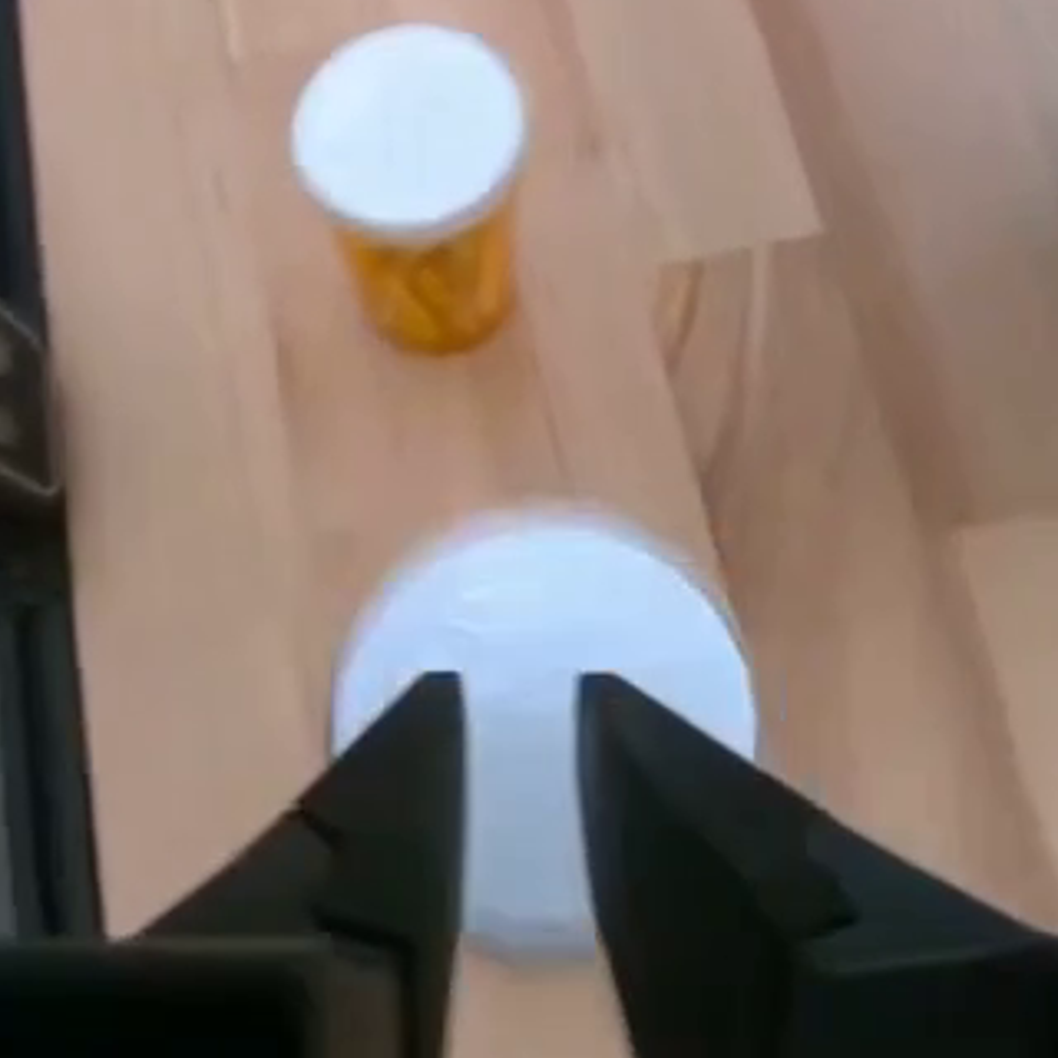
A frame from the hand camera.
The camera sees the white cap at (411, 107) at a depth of 20.6 centimeters.
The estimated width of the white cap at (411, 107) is 4.5 centimeters.
